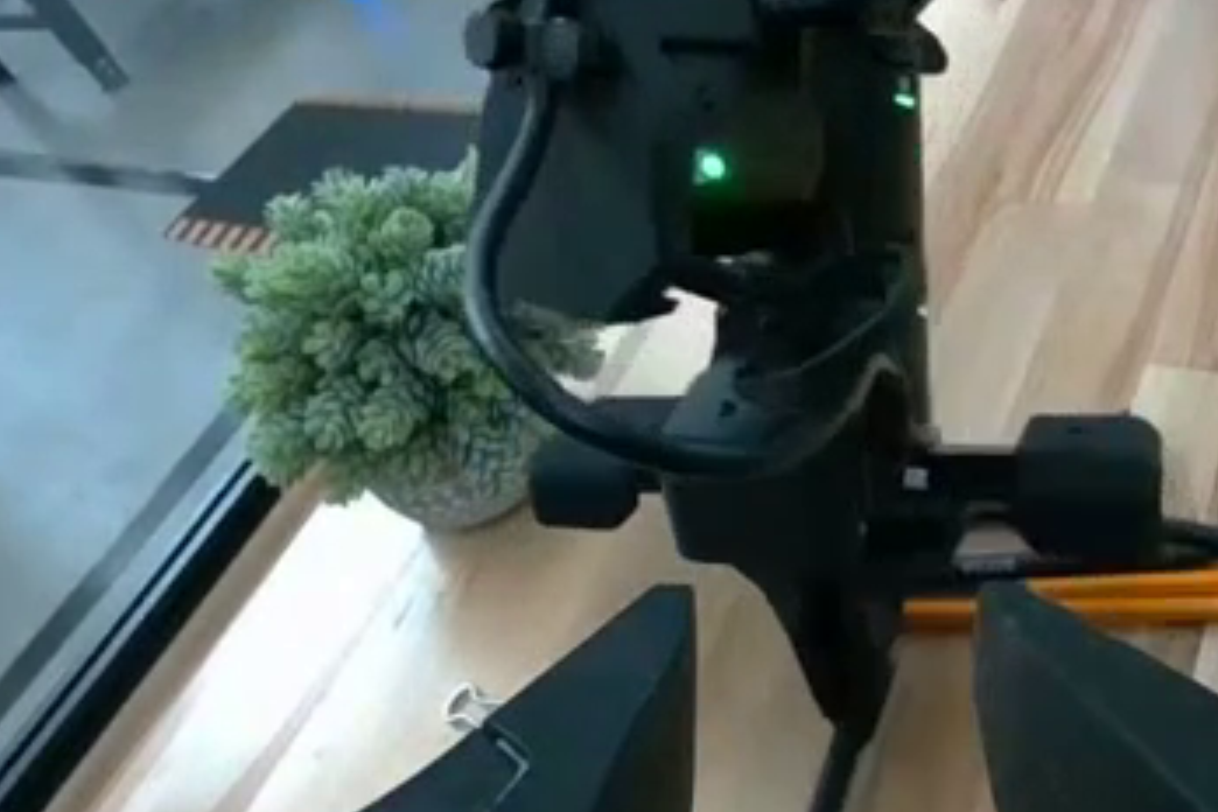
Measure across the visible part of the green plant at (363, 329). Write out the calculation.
Real size ~ 12.0 cm
Edges: (325, 178), (402, 483)
Size in pixels = sqrt((402 - 325)**2 + (483 - 178)**2) = 315 px
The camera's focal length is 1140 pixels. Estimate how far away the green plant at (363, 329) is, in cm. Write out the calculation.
Distance = focal length * real size / size in pixels = 1140 * 12.0 / 315 = 43.4 cm
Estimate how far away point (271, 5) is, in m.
3.186
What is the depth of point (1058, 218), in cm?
50.0
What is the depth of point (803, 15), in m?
0.239
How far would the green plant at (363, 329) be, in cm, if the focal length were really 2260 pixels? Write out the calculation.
Distance = focal length * real size / size in pixels = 2260 * 12.0 / 315 = 86.1 cm
